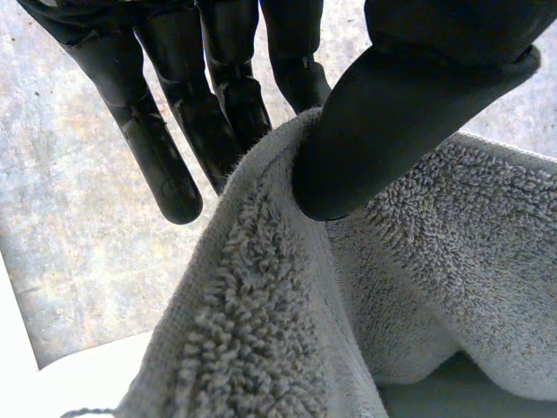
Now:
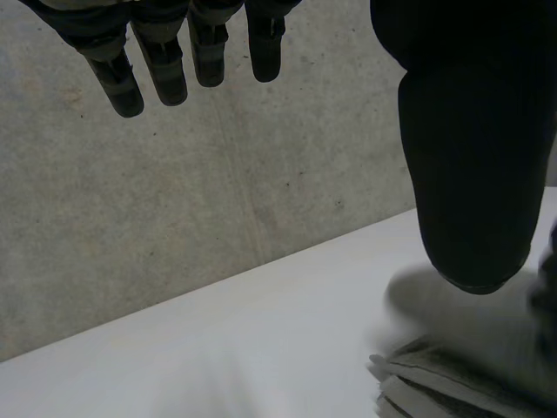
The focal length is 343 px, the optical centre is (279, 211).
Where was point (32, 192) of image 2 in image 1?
[117, 194]
